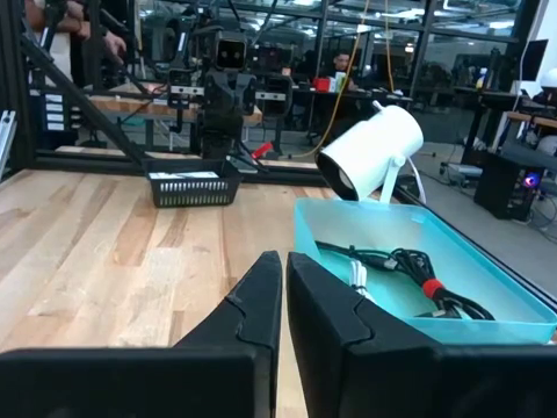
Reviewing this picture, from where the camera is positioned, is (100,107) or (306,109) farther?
(306,109)

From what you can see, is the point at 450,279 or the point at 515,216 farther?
the point at 515,216

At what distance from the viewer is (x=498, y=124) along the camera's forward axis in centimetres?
360.3

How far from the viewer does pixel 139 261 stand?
439mm

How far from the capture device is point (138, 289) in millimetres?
391

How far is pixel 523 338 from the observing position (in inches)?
12.17

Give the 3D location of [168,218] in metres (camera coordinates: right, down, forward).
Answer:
(-0.165, 0.015, 0.556)

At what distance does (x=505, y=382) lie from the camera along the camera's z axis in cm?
3.6

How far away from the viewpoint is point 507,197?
3.095 metres

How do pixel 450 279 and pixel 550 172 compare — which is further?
pixel 550 172

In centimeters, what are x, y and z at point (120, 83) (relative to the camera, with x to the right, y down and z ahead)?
(-81.9, -65.1, 188.7)

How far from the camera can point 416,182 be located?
0.766 m

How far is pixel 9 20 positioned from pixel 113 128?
0.226 meters

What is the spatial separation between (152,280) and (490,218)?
3.225 metres

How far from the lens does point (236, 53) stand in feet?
1.755

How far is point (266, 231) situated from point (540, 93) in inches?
141.91

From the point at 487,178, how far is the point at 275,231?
3.298 meters

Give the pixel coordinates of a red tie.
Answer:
[432,287]
